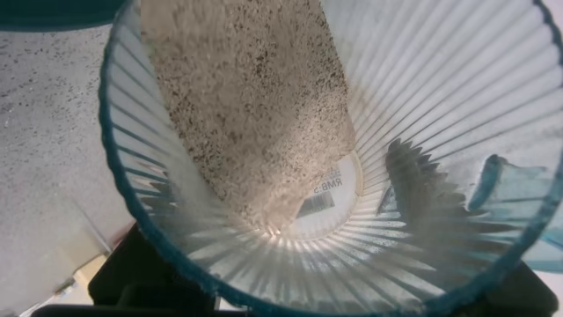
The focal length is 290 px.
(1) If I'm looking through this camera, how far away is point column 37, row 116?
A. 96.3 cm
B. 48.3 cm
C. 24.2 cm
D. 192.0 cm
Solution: C
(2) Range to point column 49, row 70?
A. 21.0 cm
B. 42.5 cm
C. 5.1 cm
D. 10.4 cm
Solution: A
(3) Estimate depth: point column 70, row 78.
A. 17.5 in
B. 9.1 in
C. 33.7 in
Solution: B
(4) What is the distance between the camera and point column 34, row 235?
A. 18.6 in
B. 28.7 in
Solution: A
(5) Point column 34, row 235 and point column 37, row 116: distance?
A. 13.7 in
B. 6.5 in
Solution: A
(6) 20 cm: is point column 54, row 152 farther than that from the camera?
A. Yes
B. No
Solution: A
